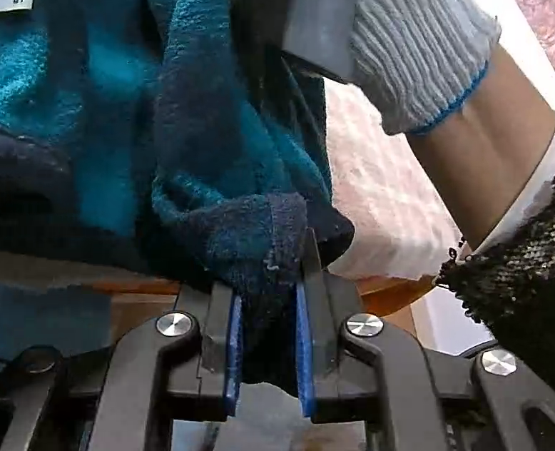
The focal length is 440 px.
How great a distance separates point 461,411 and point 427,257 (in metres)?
0.390

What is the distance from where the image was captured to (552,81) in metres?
1.029

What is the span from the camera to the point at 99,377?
73 millimetres

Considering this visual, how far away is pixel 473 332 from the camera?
119.6cm

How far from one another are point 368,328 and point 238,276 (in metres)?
0.031

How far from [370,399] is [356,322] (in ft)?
0.059

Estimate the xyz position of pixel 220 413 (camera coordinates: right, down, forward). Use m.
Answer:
(-0.010, 0.036, 0.078)

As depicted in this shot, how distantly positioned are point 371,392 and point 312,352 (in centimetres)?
1.4

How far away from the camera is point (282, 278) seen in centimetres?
10.0

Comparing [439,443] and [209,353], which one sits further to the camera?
[209,353]

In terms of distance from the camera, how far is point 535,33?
1056 mm

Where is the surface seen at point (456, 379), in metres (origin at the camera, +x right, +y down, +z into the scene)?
(0.033, 0.031, 0.075)

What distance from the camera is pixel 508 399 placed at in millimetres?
64

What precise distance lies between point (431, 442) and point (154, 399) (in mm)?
43

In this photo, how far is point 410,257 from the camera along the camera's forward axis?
0.411 metres

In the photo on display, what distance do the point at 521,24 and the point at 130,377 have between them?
1.407 meters

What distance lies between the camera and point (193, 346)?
0.084 m

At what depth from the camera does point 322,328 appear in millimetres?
86

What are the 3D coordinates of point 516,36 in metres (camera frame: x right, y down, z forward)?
(0.734, -0.530, 1.096)

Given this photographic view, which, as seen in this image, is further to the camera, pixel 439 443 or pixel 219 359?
pixel 219 359
